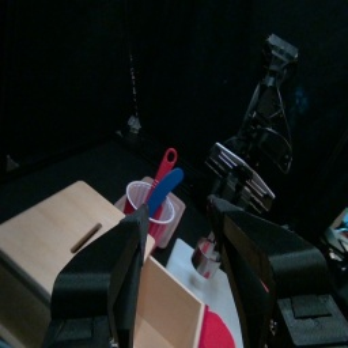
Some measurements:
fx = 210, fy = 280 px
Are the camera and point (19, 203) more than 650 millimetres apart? no
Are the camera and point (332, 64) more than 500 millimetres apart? yes
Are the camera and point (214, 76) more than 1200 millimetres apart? no
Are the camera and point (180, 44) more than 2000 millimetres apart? no
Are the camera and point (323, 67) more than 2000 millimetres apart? no
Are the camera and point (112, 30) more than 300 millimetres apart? yes
